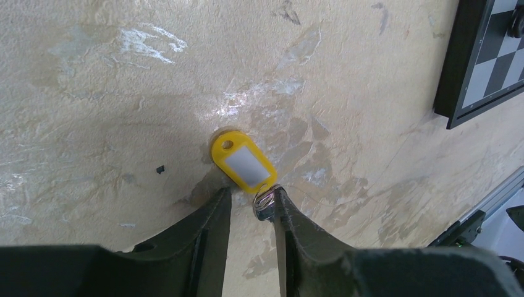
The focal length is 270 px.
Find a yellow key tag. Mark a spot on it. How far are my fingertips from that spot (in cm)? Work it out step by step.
Where the fingertips would meet: pixel (251, 194), depth: about 14.8 cm
Yellow key tag: pixel (239, 158), depth: about 14.1 cm
Forward = object depth - fingertip depth = 14.1 - 14.8 = -0.7 cm
Right of the fingertips: about -0.6 cm
Down from the fingertips: about -2.0 cm
Total distance = sqrt(forward^2 + right^2 + down^2) = sqrt((-0.7)^2 + (-0.6)^2 + (-2.0)^2) = 2.2 cm
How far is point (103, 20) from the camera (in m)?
0.092
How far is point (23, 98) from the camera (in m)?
0.089
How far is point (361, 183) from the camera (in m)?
0.225
